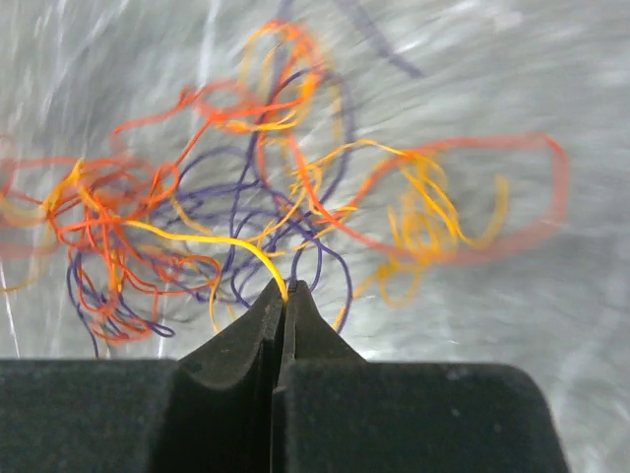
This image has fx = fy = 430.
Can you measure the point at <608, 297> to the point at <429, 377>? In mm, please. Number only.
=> 209
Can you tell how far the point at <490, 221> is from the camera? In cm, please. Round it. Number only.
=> 21
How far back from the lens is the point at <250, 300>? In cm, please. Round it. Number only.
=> 24
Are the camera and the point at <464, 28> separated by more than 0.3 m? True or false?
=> false
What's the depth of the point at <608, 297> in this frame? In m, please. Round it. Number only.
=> 0.20
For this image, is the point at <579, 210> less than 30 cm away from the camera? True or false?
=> true
